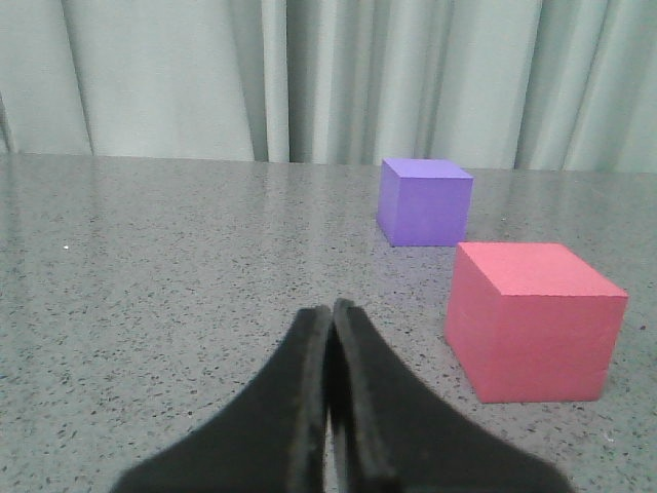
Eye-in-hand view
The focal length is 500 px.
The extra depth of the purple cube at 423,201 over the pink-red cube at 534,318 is 17.4 cm.
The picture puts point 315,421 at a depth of 7.7 cm.
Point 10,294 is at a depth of 31.1 cm.
